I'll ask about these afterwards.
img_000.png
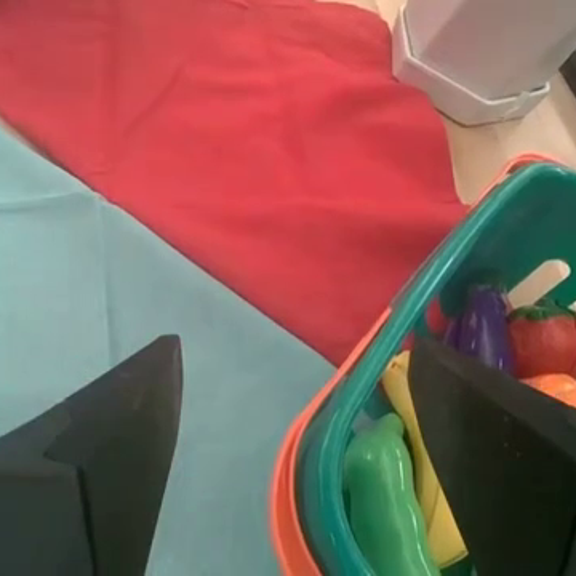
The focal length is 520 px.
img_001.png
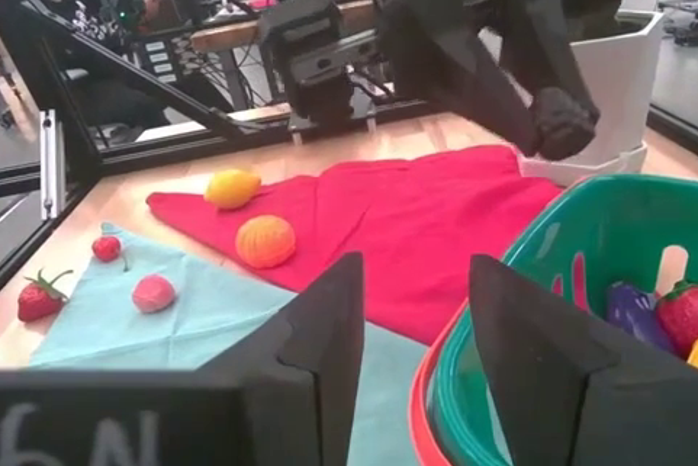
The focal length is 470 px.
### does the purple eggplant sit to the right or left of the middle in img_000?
Right

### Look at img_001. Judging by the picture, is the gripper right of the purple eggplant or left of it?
Left

